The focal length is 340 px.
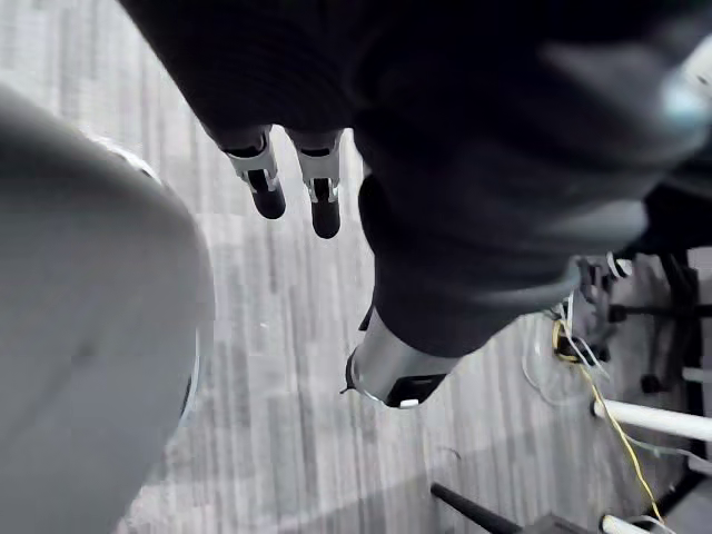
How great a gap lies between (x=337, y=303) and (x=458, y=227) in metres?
0.65

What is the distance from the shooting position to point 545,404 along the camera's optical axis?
1017 millimetres

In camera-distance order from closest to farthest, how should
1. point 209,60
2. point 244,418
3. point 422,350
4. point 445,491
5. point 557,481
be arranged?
point 209,60
point 422,350
point 244,418
point 445,491
point 557,481

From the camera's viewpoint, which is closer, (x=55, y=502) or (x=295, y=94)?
(x=295, y=94)

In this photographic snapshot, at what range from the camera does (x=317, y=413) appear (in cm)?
68.8

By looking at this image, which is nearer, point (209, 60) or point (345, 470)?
point (209, 60)

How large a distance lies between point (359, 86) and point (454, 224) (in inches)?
1.33

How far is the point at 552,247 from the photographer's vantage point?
2.60 inches

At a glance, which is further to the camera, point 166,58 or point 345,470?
point 345,470

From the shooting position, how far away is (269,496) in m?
0.64

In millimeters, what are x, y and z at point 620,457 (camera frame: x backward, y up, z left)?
(-1201, -634, -910)

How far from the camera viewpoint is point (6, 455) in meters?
0.11

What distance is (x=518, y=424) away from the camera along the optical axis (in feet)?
3.17

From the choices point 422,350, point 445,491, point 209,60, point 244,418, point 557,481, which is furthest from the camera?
point 557,481

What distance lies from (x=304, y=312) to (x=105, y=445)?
20.52 inches

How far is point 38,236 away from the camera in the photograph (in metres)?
0.12

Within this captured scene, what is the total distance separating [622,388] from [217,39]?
1.56 meters

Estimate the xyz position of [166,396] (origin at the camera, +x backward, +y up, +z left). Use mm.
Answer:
(-201, -70, 118)

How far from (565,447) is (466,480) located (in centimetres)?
40.2

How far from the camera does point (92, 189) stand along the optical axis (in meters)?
0.15

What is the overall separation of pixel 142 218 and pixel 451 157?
0.605 ft

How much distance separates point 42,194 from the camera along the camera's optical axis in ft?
0.41

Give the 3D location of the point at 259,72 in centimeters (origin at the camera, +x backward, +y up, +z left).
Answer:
(-7.3, 4.4, 2.3)
